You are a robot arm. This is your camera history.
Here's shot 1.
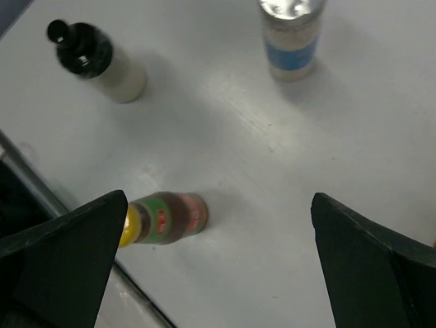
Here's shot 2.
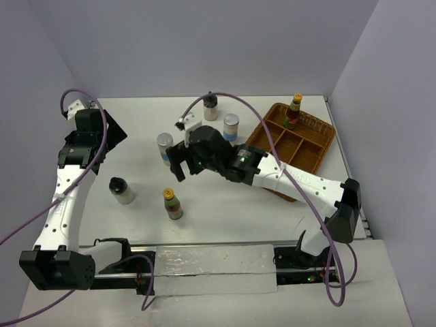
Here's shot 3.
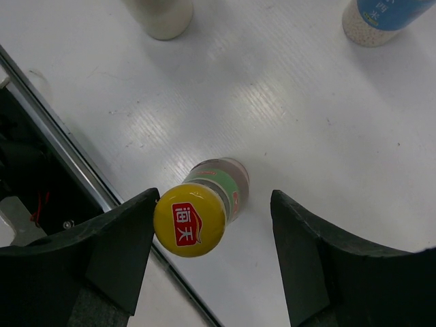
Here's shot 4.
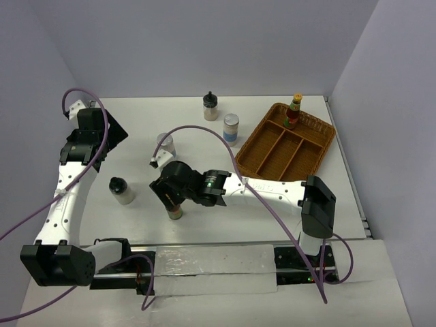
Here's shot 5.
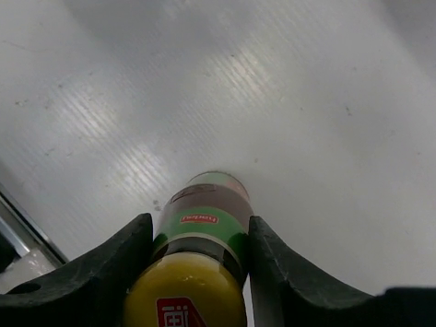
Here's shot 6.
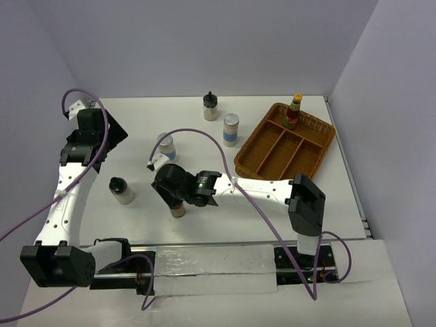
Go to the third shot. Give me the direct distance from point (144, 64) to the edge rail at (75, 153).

around 13.5 cm

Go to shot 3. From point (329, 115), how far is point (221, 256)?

around 19.8 cm

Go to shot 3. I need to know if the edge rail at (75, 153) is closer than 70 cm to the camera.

yes

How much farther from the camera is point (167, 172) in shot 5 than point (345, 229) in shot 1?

17.0 cm

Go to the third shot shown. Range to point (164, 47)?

around 30.5 cm

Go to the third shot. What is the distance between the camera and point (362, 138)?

around 28.4 cm

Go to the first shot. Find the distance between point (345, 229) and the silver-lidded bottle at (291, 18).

around 20.9 cm

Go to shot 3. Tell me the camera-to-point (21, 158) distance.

around 27.1 cm

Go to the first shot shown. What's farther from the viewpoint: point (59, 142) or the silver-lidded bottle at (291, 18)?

point (59, 142)

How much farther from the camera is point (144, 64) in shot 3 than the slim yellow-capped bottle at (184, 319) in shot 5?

21.6 cm

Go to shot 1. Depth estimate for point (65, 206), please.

around 45.3 cm

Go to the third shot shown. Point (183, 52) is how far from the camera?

around 30.3 cm

